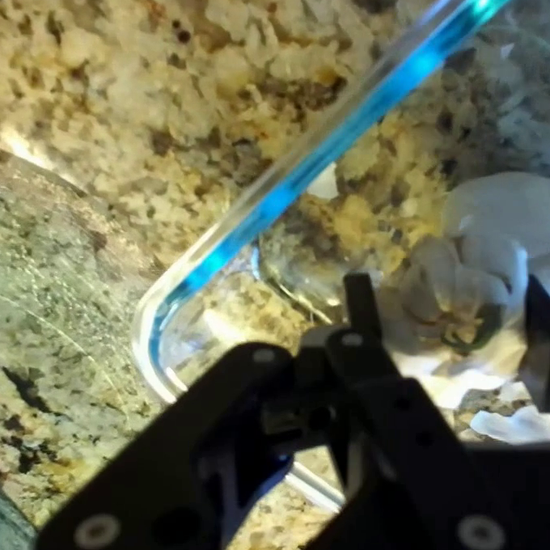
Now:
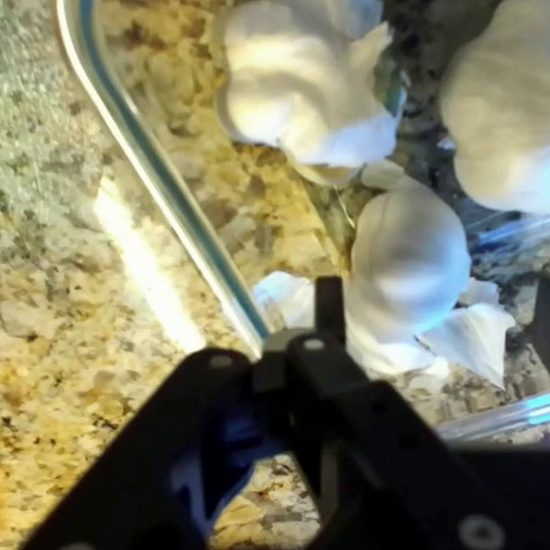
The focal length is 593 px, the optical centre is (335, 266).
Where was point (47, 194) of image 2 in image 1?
hidden
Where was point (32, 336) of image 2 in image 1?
hidden
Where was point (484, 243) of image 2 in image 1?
hidden
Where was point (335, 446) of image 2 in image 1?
on the gripper
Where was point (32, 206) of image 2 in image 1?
hidden
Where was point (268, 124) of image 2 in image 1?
hidden
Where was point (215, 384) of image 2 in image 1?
on the gripper
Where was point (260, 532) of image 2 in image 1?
out of view
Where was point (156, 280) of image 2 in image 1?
hidden
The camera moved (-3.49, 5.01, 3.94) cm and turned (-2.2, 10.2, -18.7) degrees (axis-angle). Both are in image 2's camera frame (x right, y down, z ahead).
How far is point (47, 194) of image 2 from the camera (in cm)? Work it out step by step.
Same point in image 1: hidden, so can't triangulate
Estimated depth ≈ 20.6 cm
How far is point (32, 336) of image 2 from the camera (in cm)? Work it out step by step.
Same point in image 1: hidden, so can't triangulate
Estimated depth ≈ 23.7 cm
